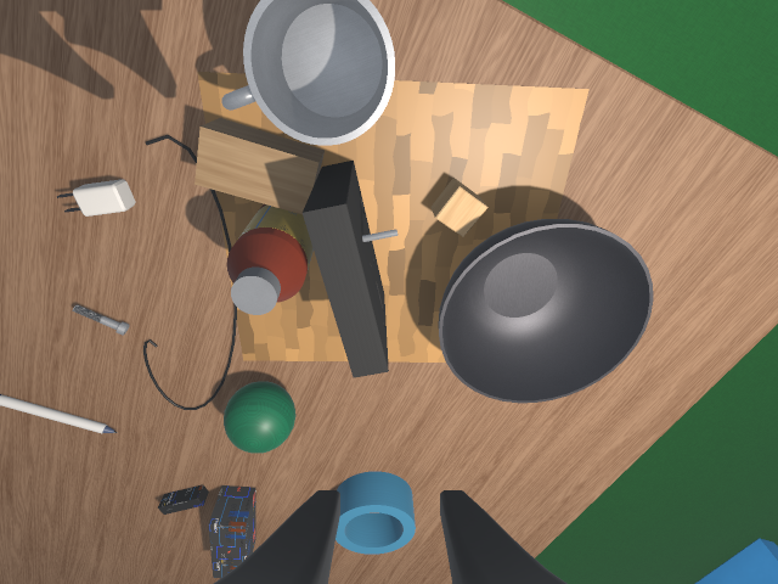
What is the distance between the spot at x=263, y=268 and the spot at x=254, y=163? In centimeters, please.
8.7
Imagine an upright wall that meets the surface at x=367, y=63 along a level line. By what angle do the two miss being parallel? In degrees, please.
90
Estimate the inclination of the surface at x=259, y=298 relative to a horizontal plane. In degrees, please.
0
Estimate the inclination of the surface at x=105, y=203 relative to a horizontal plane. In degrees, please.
0
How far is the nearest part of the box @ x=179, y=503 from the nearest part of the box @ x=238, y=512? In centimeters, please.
1.7
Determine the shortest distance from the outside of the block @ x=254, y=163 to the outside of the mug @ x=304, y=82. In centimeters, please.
1.9
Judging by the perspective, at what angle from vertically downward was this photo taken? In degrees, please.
30
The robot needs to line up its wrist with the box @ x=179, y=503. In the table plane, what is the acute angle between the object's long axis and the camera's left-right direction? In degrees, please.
17
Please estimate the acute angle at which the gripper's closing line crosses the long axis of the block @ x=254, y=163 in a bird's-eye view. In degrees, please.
18
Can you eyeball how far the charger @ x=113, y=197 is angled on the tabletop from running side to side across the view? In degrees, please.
7
